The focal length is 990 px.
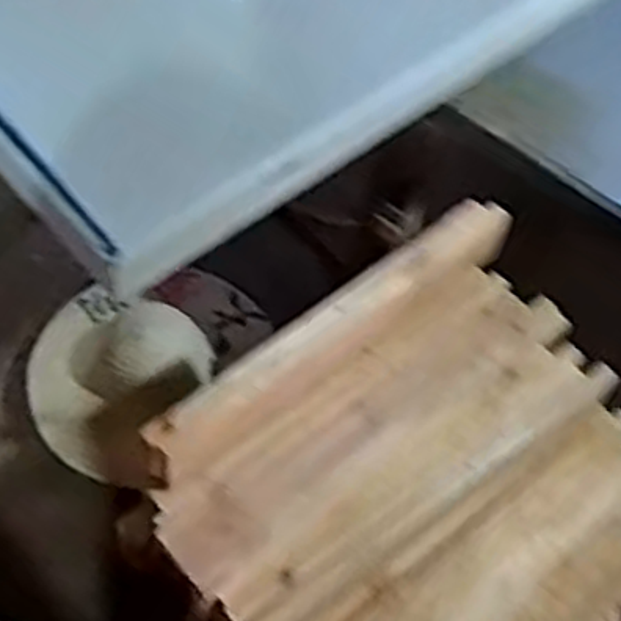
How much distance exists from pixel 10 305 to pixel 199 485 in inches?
34.24

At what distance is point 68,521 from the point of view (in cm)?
161.4

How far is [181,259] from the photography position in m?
0.81

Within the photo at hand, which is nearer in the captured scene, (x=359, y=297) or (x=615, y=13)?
(x=359, y=297)

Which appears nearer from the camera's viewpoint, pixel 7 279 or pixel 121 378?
pixel 121 378

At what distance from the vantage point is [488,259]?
118.4 cm

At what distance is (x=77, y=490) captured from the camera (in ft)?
5.35

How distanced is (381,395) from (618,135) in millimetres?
602

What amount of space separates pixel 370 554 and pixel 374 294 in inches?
10.54

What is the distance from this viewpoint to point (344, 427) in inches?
41.40

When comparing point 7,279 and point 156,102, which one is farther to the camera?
point 7,279

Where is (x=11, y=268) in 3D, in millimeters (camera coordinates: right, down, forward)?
(-550, -75, 1767)

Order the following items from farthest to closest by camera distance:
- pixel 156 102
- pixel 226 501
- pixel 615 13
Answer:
pixel 615 13 > pixel 226 501 > pixel 156 102

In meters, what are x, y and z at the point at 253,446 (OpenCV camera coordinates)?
(-0.061, 0.138, 1.032)

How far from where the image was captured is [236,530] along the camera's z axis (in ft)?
3.21

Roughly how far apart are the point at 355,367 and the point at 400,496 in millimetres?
158

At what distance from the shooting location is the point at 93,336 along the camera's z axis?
1661 millimetres

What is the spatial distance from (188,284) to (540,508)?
77.8 centimetres

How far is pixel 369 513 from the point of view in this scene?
1.02m

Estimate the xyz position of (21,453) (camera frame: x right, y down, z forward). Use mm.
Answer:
(-486, 242, 1635)

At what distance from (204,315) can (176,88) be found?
32.84 inches

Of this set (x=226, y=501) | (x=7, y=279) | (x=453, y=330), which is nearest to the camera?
(x=226, y=501)

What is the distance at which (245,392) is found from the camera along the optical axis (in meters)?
0.98
